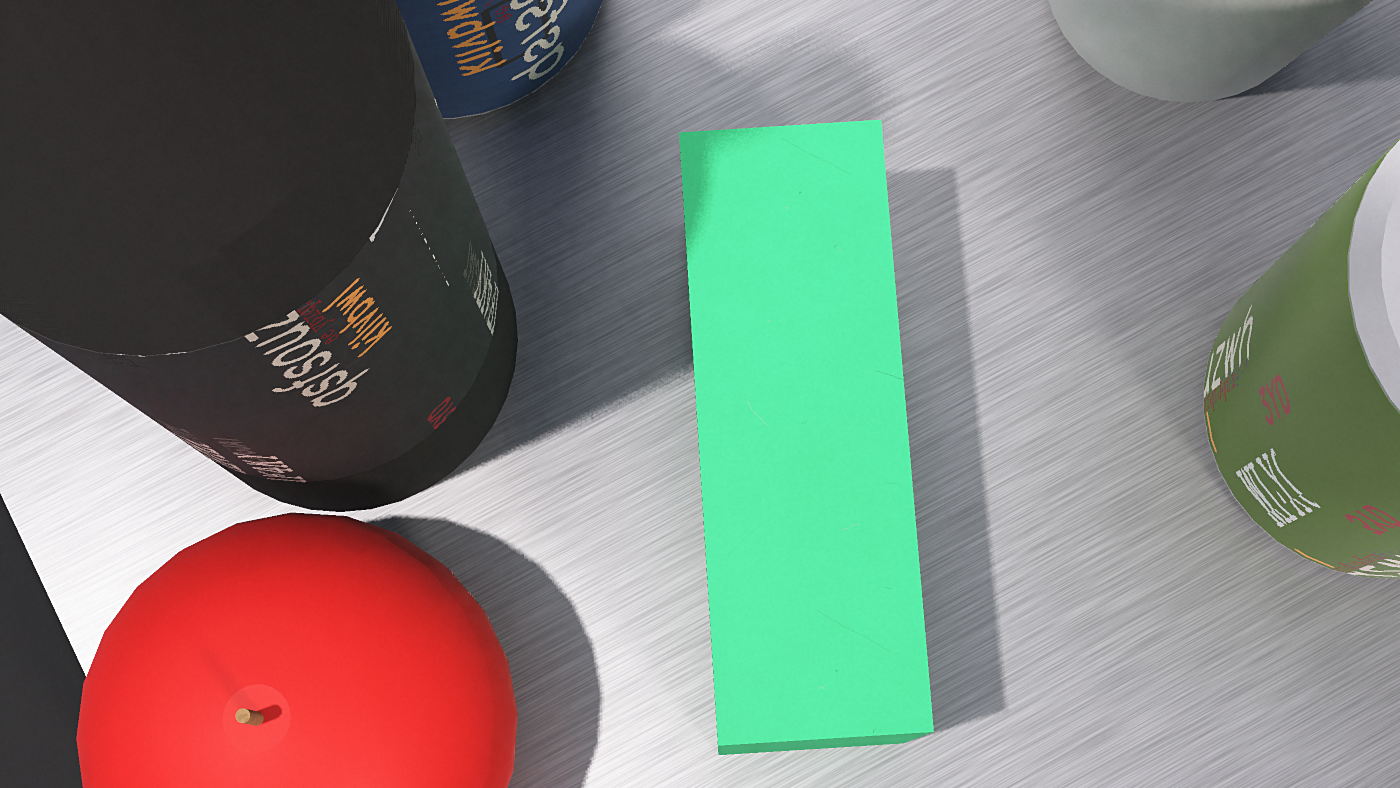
Tell me if the block seen at (x=803, y=440) is farther away than the spot at (x=12, y=15). Write 1 for yes and 0 for no.
1
Between the spot at (x=1194, y=164) and the spot at (x=770, y=423), which is nearer the lens? Answer in a sentence.
When the spot at (x=770, y=423) and the spot at (x=1194, y=164) are compared by distance to the camera, the closer is the spot at (x=770, y=423).
Work out whether the spot at (x=692, y=450) or the spot at (x=410, y=762) is the more distant one. Answer in a sentence.
Of the two, the spot at (x=692, y=450) and the spot at (x=410, y=762), the farther is the spot at (x=692, y=450).
How far does the camera sit from the spot at (x=377, y=530), in centimeters? Answer in a sentence.
Measured from the camera, the spot at (x=377, y=530) is 38.1 centimeters away.
what depth is the spot at (x=931, y=618) at
Measure in centimeters. Answer in a sentence.
The depth at the spot at (x=931, y=618) is 42.4 centimeters.
What's the distance between the block seen at (x=803, y=440) and the spot at (x=692, y=450), in centimeters? Answer in a sentence.
The block seen at (x=803, y=440) and the spot at (x=692, y=450) sit about 6.5 centimeters from each other.
